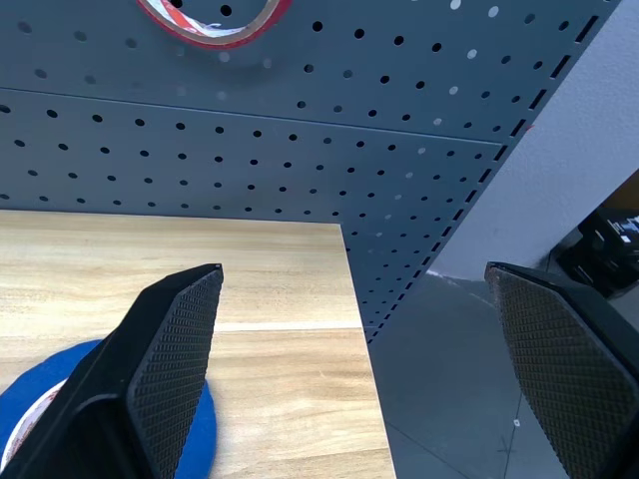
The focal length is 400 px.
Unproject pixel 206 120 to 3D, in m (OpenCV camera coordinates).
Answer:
(-0.070, -0.077, 0.254)

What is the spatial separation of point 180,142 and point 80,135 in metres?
0.063

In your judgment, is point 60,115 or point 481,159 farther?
point 481,159

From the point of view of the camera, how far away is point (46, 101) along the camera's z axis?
0.234 metres

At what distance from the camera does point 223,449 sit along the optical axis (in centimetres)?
20.2

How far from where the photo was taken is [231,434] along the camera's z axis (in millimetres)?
208

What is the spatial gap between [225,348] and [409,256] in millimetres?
269

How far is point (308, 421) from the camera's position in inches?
8.67

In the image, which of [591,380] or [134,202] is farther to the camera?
[134,202]

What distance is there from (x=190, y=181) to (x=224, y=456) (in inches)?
7.34

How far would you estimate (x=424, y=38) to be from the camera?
0.744 ft

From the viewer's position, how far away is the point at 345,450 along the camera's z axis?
0.213 meters

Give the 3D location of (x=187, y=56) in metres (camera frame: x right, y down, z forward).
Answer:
(-0.071, -0.102, 0.219)

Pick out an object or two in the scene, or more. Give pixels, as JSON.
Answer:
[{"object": "grey floor", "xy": [449, 379]}]

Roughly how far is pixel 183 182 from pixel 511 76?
24.0cm

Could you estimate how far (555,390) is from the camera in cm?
7.5

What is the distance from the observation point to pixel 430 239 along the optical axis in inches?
16.53
